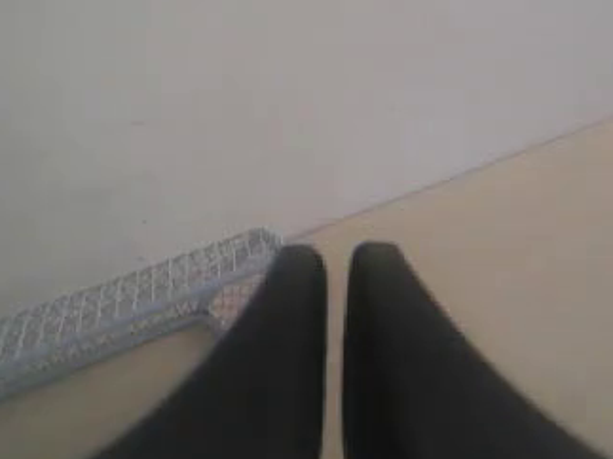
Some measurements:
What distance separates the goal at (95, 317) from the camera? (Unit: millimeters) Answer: 516 millimeters.
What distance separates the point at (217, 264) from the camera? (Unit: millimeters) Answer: 563 millimeters.
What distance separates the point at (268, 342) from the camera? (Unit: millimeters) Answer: 91 millimeters.
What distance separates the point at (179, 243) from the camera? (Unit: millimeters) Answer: 709 millimeters.
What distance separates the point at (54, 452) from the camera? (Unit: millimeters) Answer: 604 millimeters.
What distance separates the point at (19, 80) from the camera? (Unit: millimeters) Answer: 542 millimeters.
